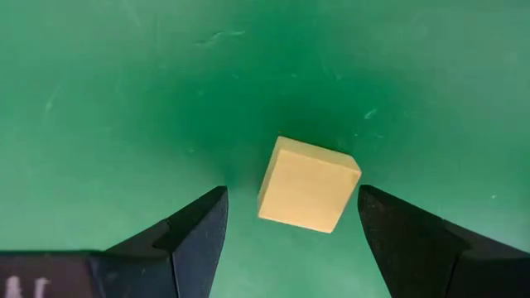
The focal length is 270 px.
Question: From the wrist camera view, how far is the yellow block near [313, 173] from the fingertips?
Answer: 0.016 m

